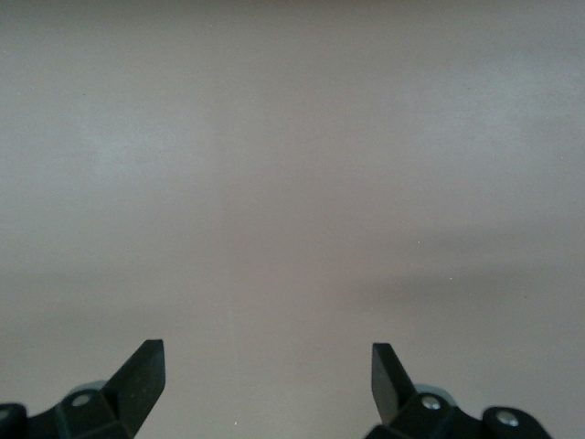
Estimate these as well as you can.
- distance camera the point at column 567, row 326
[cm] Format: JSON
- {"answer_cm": 57}
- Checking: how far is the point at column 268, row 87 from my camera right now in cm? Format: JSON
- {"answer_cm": 52}
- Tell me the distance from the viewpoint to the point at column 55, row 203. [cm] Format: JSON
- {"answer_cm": 54}
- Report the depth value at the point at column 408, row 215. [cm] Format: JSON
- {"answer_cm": 54}
